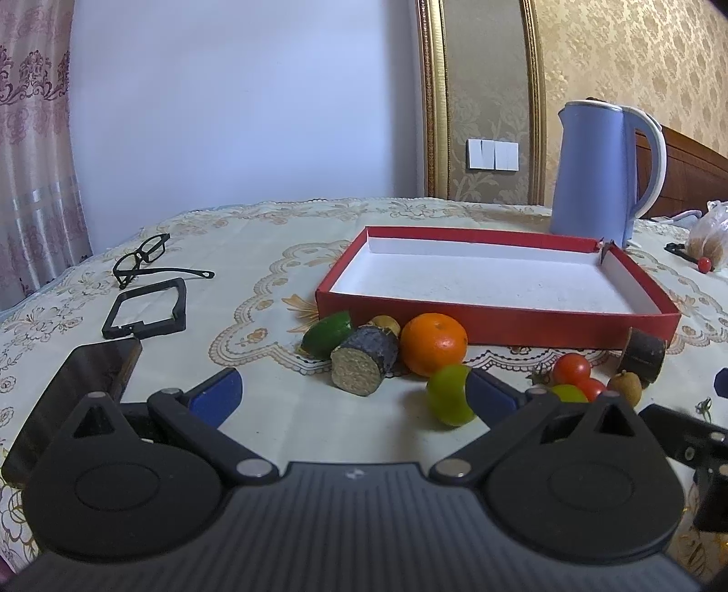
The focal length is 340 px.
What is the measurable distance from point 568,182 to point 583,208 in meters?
0.048

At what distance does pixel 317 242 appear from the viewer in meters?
0.477

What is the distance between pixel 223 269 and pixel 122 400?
23.9 centimetres

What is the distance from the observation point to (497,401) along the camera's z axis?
4.08 inches

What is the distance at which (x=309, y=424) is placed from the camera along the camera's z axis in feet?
0.596

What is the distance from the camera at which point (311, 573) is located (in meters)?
0.036

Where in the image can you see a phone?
[68,392]

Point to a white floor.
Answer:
(485, 277)

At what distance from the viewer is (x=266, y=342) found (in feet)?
0.827

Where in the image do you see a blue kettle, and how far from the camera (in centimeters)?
(601, 173), 38.7 centimeters

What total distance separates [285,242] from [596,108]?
51.9 cm

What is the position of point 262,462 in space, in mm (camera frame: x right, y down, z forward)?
(-20, 37, 63)

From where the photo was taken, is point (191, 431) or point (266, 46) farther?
point (266, 46)

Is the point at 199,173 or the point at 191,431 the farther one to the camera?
the point at 199,173

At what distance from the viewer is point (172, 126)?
2.900ft

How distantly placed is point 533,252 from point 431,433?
29.6cm

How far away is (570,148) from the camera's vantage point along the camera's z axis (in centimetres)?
42.2

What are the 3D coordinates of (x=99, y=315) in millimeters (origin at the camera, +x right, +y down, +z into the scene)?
(-289, 30, 303)

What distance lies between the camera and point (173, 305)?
0.319 metres

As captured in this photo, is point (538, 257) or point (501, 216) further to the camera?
point (501, 216)
